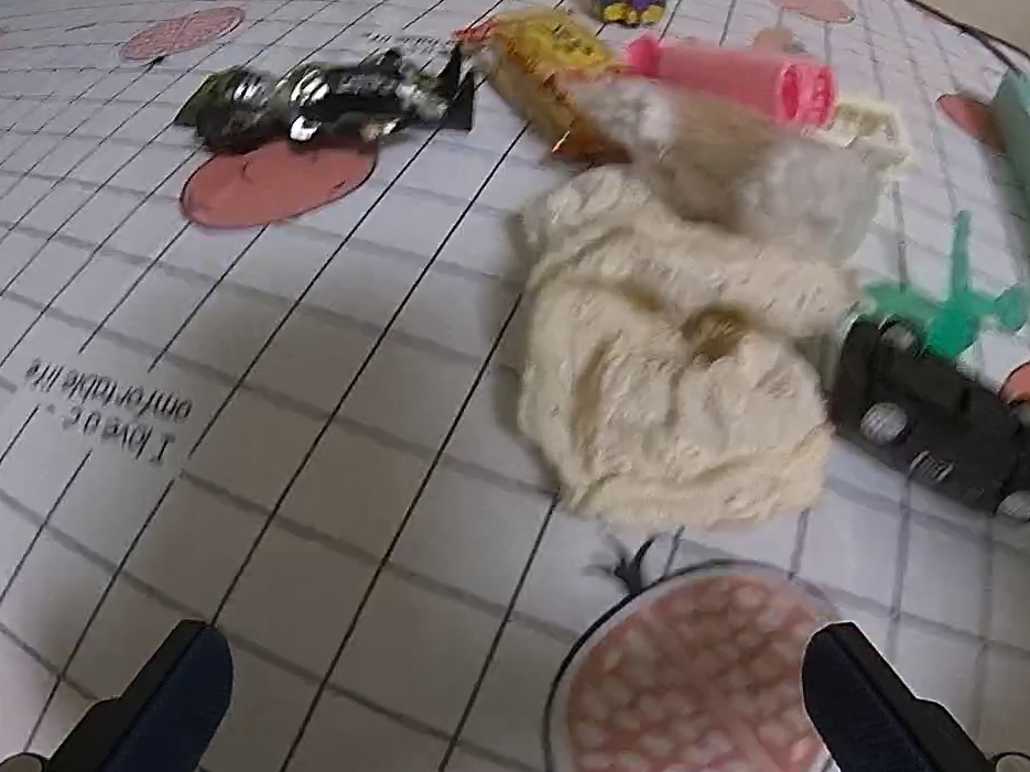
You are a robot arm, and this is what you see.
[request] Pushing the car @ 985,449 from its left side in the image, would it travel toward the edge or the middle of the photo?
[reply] the edge
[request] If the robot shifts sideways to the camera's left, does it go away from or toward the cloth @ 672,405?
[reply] away from
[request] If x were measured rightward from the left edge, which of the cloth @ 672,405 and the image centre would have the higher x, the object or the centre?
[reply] the object
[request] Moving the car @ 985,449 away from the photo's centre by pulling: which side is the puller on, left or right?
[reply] right
